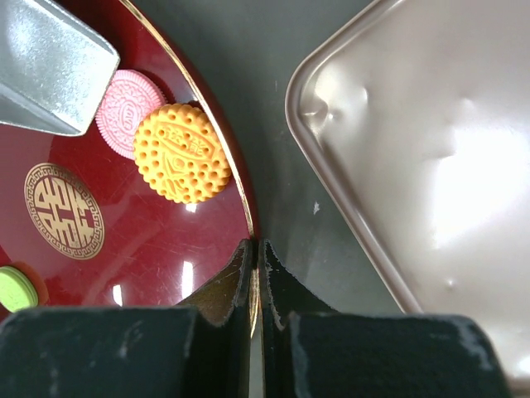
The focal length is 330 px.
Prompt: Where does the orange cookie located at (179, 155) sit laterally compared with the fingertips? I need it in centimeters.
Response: 3.6 cm left

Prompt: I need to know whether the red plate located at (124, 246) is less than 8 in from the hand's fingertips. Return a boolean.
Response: true

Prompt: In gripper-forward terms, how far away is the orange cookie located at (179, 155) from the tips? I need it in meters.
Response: 0.033 m

